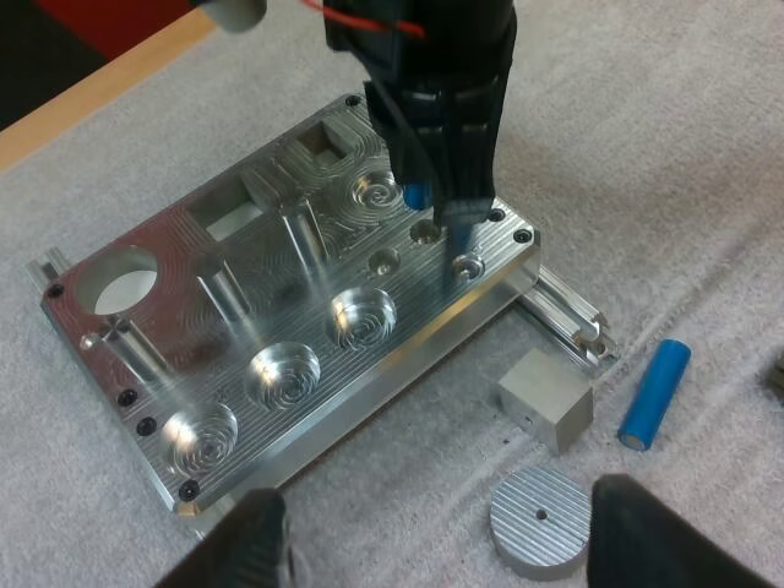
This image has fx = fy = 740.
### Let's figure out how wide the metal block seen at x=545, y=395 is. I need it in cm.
Approx. 5.2 centimeters

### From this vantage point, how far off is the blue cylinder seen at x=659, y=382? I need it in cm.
Approx. 41.0 centimeters

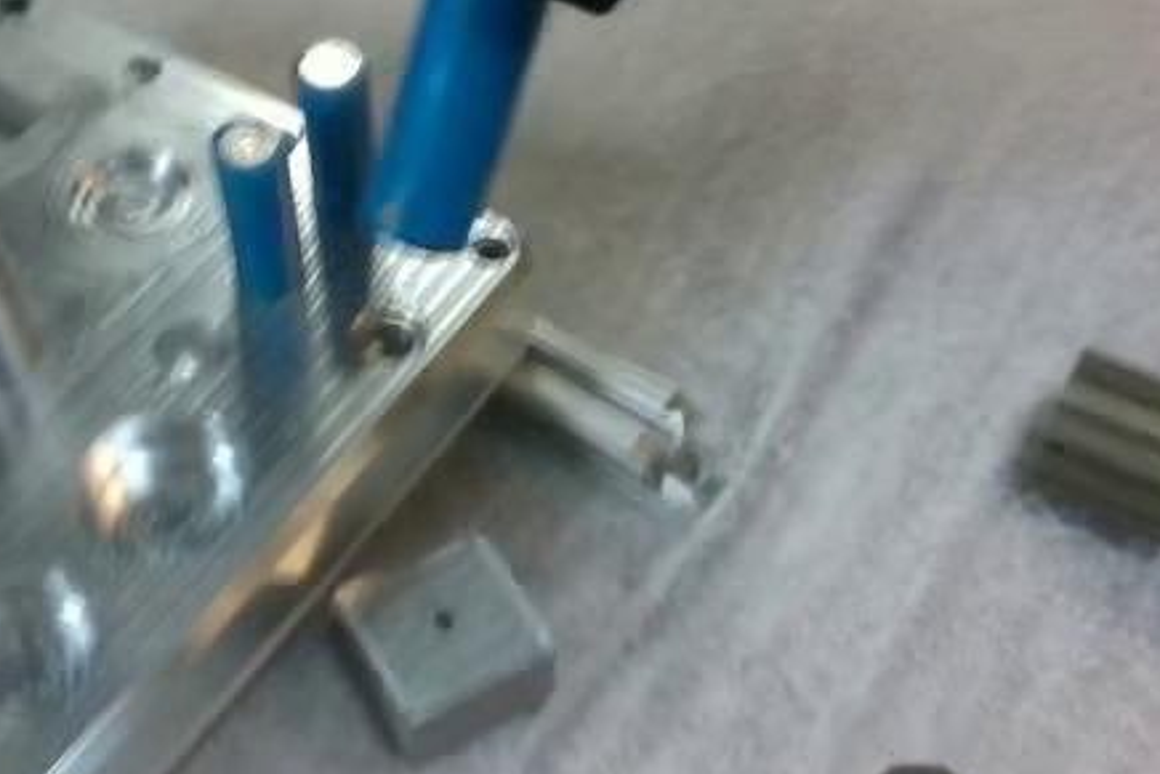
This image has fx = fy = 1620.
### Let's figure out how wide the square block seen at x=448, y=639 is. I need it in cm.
Approx. 4.3 centimeters

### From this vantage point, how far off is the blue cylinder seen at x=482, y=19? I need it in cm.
Approx. 22.7 centimeters

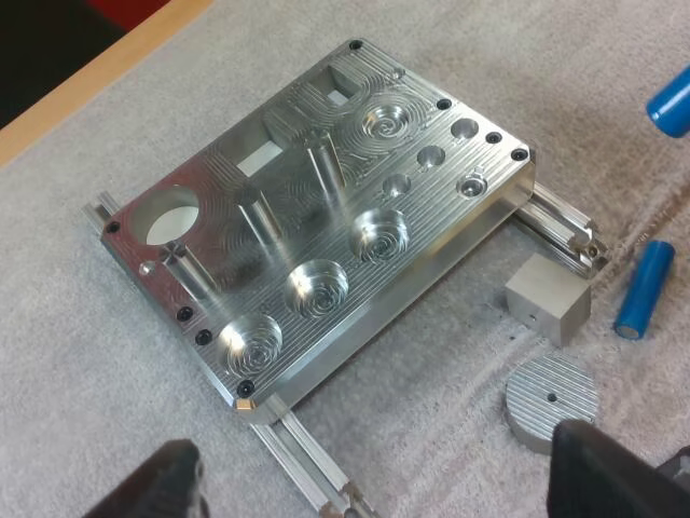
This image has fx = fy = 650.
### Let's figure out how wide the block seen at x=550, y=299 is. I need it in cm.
Approx. 5.3 centimeters

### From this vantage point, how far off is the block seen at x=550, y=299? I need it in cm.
Approx. 38.4 centimeters

